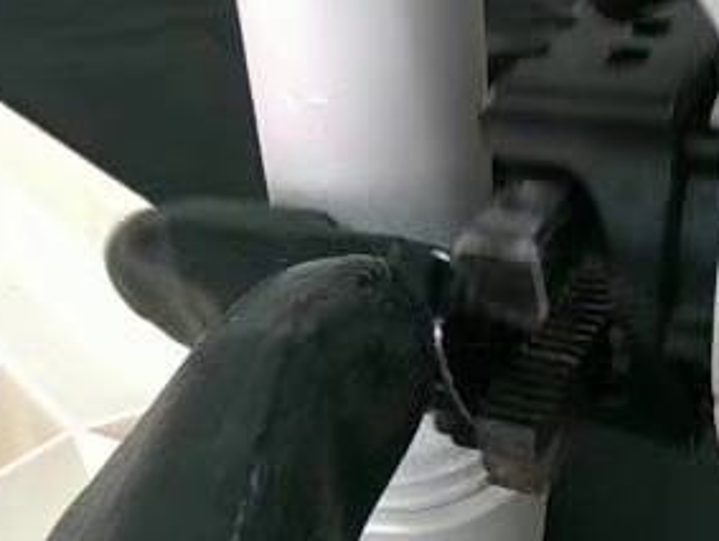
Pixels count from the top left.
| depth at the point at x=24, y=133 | 0.30m |
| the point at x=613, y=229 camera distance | 0.12m |
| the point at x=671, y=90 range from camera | 0.12m |
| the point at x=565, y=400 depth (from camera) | 0.13m |
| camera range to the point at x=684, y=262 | 0.12m |
